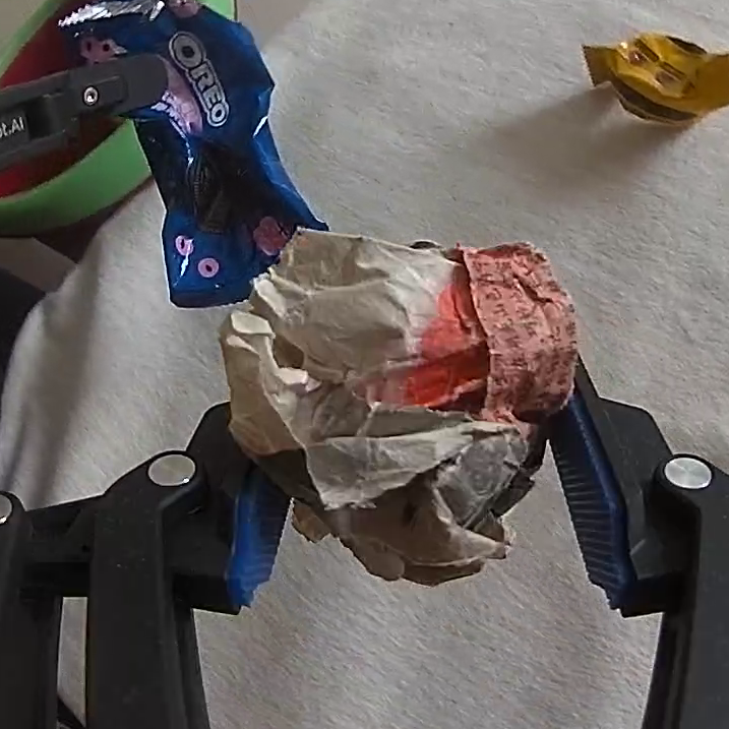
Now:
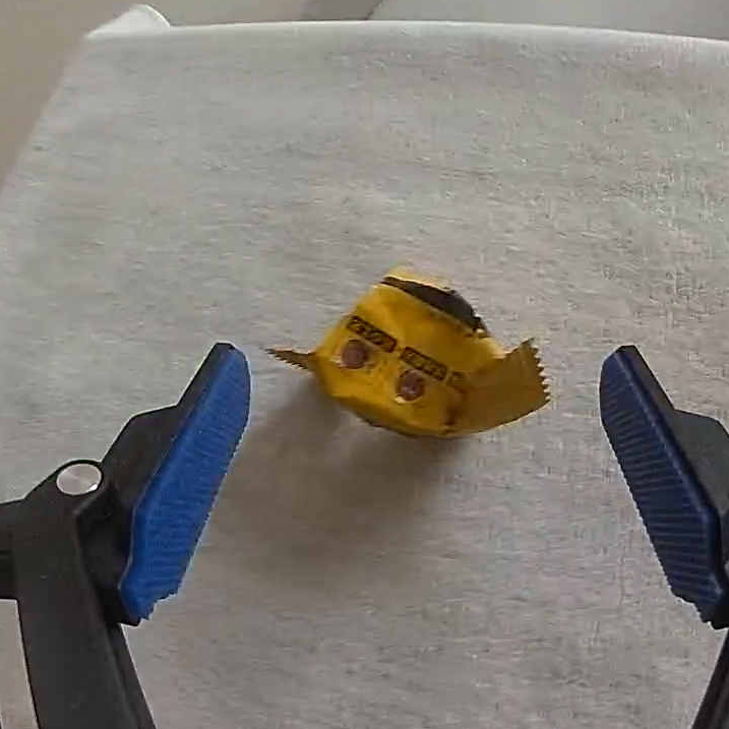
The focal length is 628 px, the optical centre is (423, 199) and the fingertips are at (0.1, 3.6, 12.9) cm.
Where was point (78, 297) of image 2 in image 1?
[420, 21]
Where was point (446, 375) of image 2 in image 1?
[685, 77]
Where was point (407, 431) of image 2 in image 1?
[653, 101]
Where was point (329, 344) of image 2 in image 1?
[622, 48]
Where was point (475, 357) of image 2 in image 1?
[703, 62]
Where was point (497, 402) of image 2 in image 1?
[712, 84]
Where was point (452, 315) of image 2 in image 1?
[692, 53]
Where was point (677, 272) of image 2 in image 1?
out of view
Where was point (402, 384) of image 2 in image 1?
[659, 77]
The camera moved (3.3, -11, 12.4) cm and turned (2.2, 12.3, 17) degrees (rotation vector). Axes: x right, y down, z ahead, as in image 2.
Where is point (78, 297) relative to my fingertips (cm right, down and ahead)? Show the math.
In image 1: (420, 21)
Lens distortion: too large to triangulate
Depth ≈ 21.5 cm
Right of the camera ≈ -13.4 cm
Down from the camera ≈ 3.8 cm
From the fingertips = (right, down, depth) - fingertips = (-13.4, 3.8, 21.5) - (0.1, 3.6, 12.9) = (-13.5, 0.2, 8.6) cm
Between the fingers? no
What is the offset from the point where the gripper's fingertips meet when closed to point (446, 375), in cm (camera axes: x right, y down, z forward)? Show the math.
In image 1: (685, 77)
Lens distortion: too large to triangulate
Depth ≈ 14.7 cm
Right of the camera = (x - centre x) × depth / focal length = (446 - 423) × 14.7 / 628 = 0.5 cm
Down from the camera = (y - centre y) × depth / focal length = (375 - 199) × 14.7 / 628 = 4.1 cm
From the fingertips = (right, down, depth) - fingertips = (0.5, 4.1, 14.7) - (0.1, 3.6, 12.9) = (0.4, 0.5, 1.8) cm
Between the fingers? no
